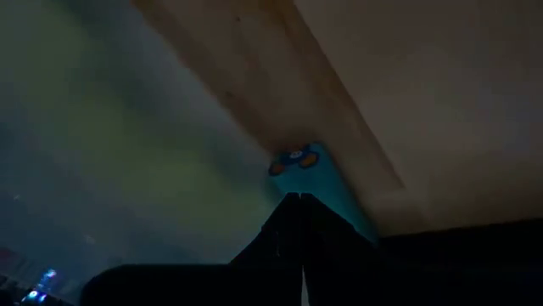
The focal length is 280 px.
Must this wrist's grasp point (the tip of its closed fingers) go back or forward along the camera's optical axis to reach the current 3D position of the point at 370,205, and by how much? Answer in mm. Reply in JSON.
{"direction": "forward", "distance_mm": 22}

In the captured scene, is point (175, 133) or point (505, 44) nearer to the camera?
point (505, 44)

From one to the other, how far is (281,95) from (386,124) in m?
0.039

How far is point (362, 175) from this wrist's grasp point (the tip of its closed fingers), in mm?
30

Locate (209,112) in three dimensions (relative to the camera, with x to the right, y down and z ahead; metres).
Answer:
(-0.027, -0.018, 0.116)

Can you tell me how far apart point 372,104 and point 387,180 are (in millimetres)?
39

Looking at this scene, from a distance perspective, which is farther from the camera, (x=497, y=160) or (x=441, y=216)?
(x=441, y=216)

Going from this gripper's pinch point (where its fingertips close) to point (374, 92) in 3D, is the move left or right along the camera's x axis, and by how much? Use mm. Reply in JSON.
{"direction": "right", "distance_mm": 22}

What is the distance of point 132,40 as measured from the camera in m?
0.100

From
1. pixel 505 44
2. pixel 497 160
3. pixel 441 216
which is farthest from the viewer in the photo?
pixel 441 216

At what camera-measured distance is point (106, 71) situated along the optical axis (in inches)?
4.51

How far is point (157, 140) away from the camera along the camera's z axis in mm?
139

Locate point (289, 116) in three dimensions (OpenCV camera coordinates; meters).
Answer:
(0.006, -0.015, 0.106)

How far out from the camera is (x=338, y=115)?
3.92 inches

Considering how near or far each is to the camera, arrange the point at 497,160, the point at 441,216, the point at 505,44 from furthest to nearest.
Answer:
the point at 441,216 > the point at 497,160 > the point at 505,44

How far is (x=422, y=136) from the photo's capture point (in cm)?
9.6

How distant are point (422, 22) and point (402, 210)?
0.084m

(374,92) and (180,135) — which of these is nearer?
(374,92)

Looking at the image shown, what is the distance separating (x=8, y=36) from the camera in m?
0.114

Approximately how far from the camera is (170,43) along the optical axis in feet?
0.317

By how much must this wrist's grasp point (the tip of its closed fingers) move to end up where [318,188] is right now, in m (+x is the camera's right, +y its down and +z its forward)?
(0.008, -0.005, 0.004)

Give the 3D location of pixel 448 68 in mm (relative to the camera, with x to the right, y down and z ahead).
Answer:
(50, -25, 78)

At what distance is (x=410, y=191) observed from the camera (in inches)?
4.62

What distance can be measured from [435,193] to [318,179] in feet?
0.163

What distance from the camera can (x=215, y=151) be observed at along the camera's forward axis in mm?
133

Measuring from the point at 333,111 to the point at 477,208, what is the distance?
2.97 inches
